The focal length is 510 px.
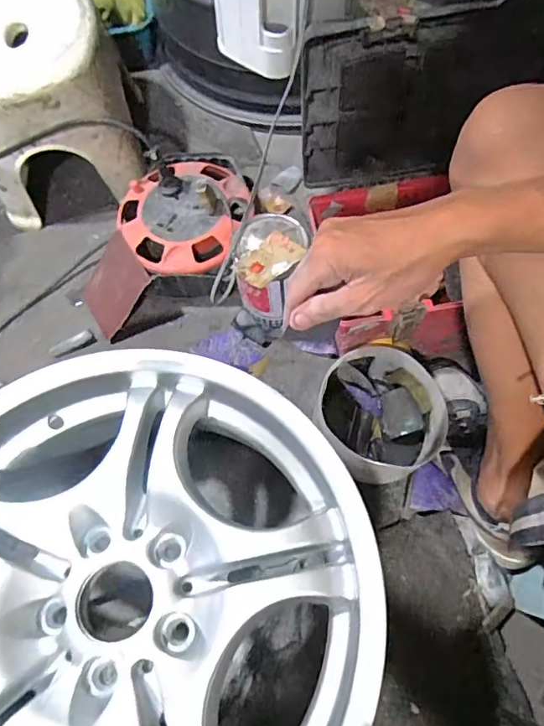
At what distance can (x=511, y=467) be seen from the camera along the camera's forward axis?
527 millimetres

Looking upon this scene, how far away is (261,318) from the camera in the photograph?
29.53 inches

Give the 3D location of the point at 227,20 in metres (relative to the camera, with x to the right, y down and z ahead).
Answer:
(-0.043, -0.339, 0.518)

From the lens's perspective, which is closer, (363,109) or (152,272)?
(363,109)

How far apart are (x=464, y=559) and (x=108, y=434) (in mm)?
452

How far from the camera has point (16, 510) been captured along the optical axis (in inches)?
18.89

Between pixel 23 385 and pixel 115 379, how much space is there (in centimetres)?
8.9

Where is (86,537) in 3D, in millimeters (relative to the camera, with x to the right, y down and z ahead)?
(-175, 166, 494)

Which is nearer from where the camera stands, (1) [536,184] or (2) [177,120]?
(1) [536,184]

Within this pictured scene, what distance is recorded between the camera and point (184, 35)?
2.717 feet

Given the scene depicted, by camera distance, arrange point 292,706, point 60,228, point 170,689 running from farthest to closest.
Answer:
point 60,228
point 292,706
point 170,689

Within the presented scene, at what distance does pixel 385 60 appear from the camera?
0.52m

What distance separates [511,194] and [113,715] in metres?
0.50

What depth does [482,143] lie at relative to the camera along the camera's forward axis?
386 millimetres

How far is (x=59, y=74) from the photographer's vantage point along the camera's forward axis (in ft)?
2.27

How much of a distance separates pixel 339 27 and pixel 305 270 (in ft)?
0.87

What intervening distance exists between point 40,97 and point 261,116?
358mm

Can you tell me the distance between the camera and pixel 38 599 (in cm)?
46.5

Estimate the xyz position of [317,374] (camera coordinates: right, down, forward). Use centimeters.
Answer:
(6.5, 1.6, 72.3)

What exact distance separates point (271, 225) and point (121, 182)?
27.2cm

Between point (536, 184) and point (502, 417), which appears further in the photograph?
point (502, 417)

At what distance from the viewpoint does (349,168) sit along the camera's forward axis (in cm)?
65.5

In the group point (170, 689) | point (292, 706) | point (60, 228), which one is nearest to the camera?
point (170, 689)
